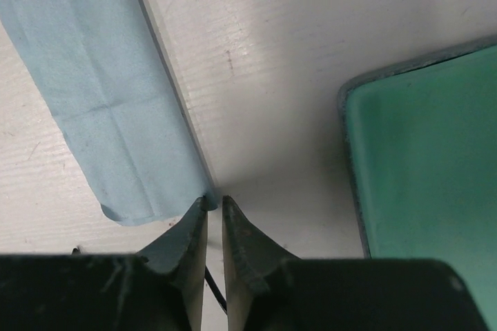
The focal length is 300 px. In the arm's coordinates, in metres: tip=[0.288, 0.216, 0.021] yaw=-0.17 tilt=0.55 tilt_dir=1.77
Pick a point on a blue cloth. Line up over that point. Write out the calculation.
Blue cloth: pixel (83, 41)
Going straight down, the gripper lands at: (214, 196)
Offset right in the picture ≈ -0.063 m
Offset up in the picture ≈ 0.075 m
Picture right, in the arm's axes = (cos(yaw), sin(yaw)) = (cos(-0.17), sin(-0.17)) = (0.986, -0.169)
Picture up, in the arm's axes = (-sin(yaw), cos(yaw)) = (0.169, 0.986)
Move = offset right × picture right + offset up × picture up = -0.063 × (0.986, -0.169) + 0.075 × (0.169, 0.986) = (-0.049, 0.085) m
New position = tip + move = (0.288, 0.216) + (-0.049, 0.085) = (0.239, 0.301) m
Distance to move = √((-0.049)² + 0.085²) = 0.098 m
Lined up before moving (within 0.02 m)? 0.098 ≥ 0.02, so no
